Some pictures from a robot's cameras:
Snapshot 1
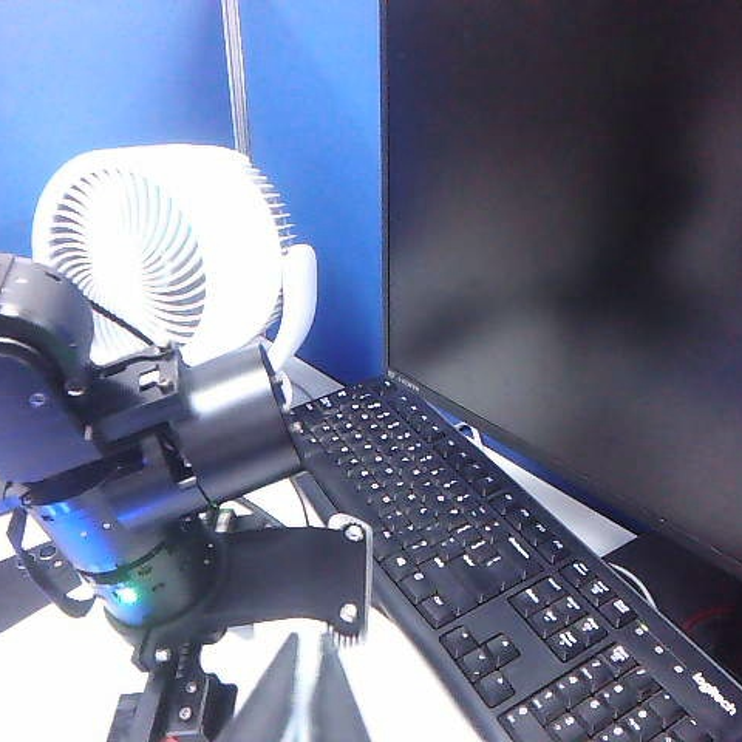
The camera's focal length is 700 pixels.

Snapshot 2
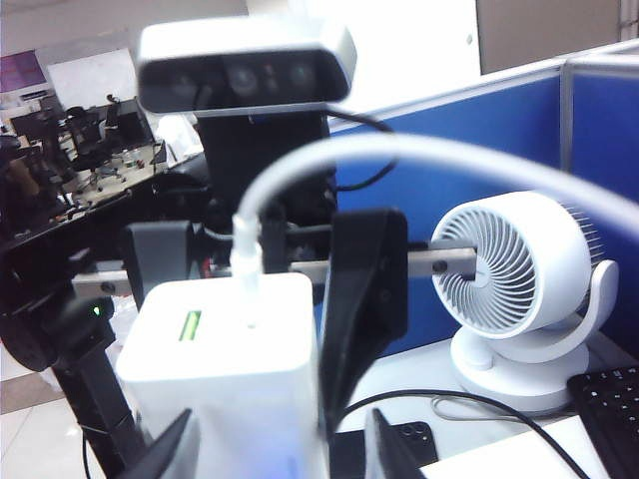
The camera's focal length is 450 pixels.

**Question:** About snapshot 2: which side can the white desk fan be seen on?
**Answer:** Right.

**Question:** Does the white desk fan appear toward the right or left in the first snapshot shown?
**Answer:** Left.

